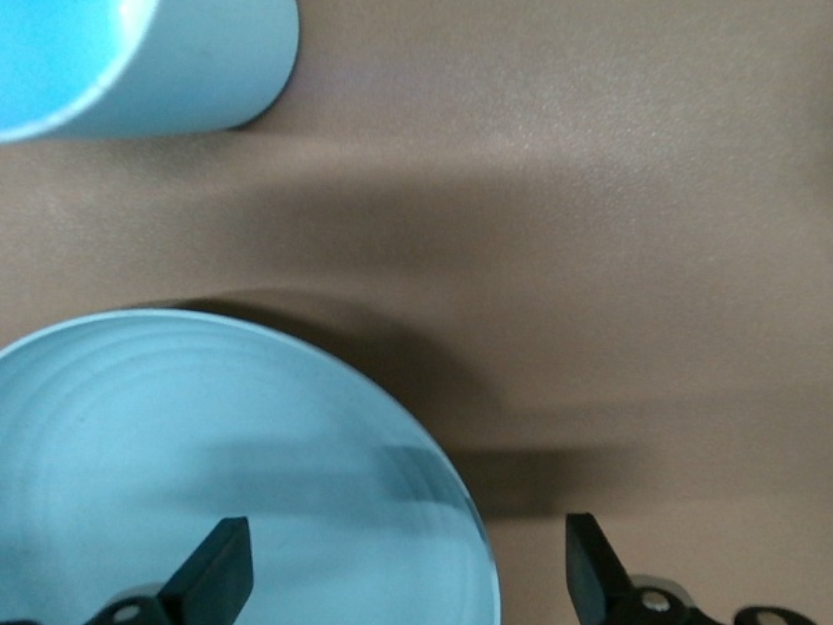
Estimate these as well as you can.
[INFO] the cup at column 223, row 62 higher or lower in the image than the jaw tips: higher
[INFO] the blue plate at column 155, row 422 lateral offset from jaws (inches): left 3.6
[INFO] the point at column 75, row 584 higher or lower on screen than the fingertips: lower
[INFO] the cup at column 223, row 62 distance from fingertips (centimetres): 13.1
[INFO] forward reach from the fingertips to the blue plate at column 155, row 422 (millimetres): 26
